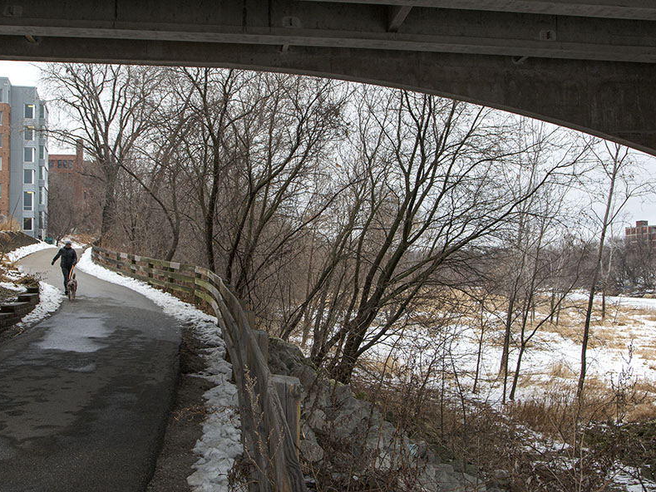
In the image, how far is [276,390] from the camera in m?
3.47

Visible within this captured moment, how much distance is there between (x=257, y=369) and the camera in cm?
453

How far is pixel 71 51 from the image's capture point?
31.6ft

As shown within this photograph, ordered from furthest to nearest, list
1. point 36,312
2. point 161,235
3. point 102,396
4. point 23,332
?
1. point 161,235
2. point 36,312
3. point 23,332
4. point 102,396

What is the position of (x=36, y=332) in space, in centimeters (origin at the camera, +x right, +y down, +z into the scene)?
(-581, 171, 1152)

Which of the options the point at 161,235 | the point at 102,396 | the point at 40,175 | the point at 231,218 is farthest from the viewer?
the point at 40,175

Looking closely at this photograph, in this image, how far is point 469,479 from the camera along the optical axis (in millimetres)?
6469

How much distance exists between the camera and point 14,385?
7528mm

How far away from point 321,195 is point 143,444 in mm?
12060

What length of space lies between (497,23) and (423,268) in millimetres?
8474

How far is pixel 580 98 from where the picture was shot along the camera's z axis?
419 inches

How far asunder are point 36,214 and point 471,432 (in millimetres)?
62793

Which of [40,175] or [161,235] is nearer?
[161,235]

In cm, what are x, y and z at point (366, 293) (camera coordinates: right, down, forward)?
(105, 131, 1616)

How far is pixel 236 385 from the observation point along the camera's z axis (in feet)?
24.2

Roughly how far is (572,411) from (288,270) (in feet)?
34.3

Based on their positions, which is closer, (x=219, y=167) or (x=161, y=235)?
(x=219, y=167)

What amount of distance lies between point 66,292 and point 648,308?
51.3 metres

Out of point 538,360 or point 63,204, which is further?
point 63,204

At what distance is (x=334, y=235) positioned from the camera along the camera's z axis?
1823 cm

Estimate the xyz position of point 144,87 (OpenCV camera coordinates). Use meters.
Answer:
(-5.66, -4.87, 17.90)

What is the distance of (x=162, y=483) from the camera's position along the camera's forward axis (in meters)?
4.63

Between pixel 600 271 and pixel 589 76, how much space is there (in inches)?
1151
